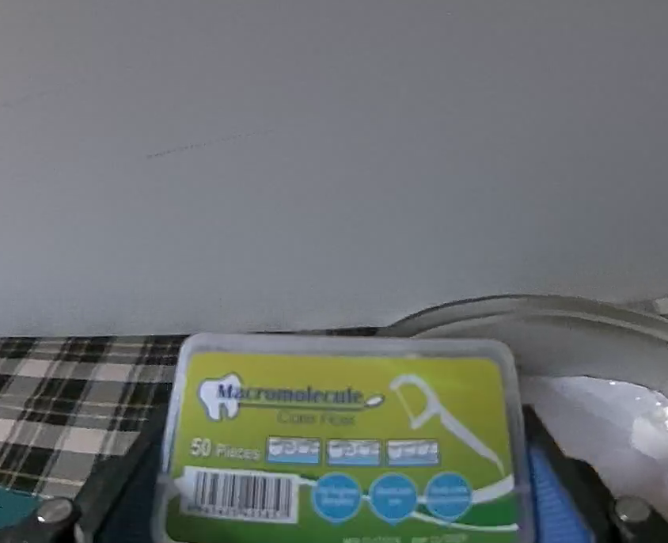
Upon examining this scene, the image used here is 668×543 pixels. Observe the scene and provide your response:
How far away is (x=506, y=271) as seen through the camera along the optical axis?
36.4cm

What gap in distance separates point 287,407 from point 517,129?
0.968ft

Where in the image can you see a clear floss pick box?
[347,449]

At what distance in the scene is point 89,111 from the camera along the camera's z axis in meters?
0.29

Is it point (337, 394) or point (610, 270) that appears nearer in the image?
point (337, 394)

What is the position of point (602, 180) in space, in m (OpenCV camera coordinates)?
(0.214, -0.075, 0.341)

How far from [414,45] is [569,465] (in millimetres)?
279

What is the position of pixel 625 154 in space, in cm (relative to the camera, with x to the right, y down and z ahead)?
(23.5, -9.7, 33.4)

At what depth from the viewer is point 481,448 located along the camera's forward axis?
88 mm

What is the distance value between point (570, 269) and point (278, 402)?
348 mm

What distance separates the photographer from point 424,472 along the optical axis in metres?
0.09

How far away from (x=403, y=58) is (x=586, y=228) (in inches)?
7.95

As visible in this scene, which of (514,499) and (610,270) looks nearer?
(514,499)

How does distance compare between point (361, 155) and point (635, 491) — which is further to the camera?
point (361, 155)

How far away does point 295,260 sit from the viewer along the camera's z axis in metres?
0.34

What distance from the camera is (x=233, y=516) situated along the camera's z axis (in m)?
0.08

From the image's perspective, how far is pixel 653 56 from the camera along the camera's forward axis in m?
0.30

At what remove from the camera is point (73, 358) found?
316mm
